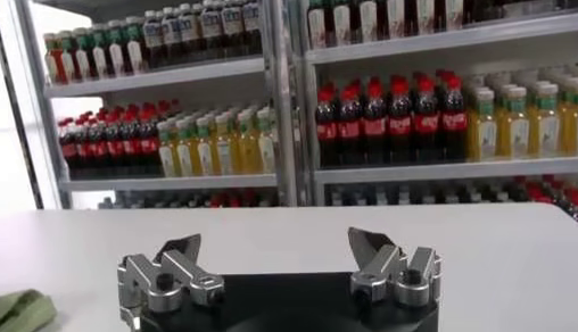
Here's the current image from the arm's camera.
- What is the distance between the camera and the point at (554, 181)? Answer in centimeters. Digits only.
= 115
- Estimate depth: the point at (222, 179). Answer in centimeters. Digits only.
= 121
- Q: distance between the point at (58, 15) and the point at (49, 65)? Answer in centimeters. Digits only.
= 81
- Let me know whether the point at (49, 65) is farther from the camera than 200 cm. Write 1 for yes and 0 for no.
= 0
- The point at (360, 8) — depth? Answer in centimeters. Digits only.
= 107
- is the point at (232, 44) nearer to camera compared to the point at (58, 15)
Write 1 for yes and 0 for no.
= 1
- How far are the point at (360, 8) and the point at (232, 44) from each other? Answer in centimeters. Digits only.
= 40
